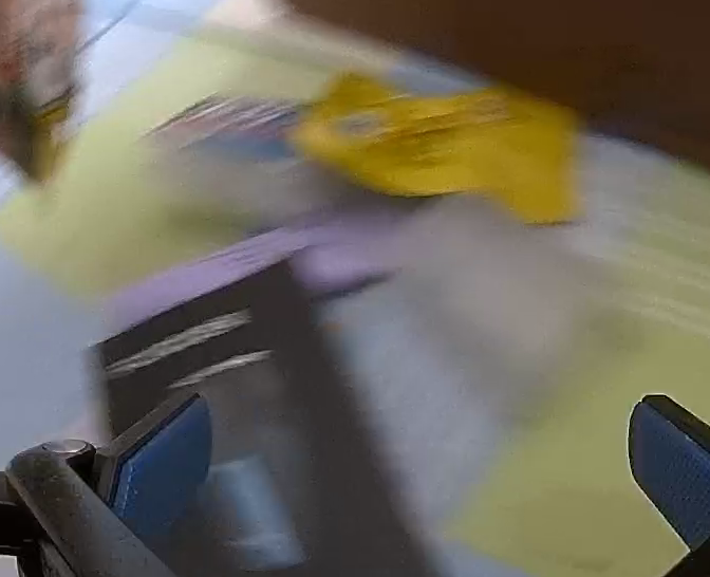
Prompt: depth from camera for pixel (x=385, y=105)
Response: 13.1in

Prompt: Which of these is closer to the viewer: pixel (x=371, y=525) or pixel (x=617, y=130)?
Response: Pixel (x=371, y=525)

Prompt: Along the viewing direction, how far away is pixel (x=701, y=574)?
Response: 2.6in

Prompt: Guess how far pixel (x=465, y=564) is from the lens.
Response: 9.0in

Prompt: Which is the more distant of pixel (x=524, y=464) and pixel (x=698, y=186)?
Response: Pixel (x=698, y=186)

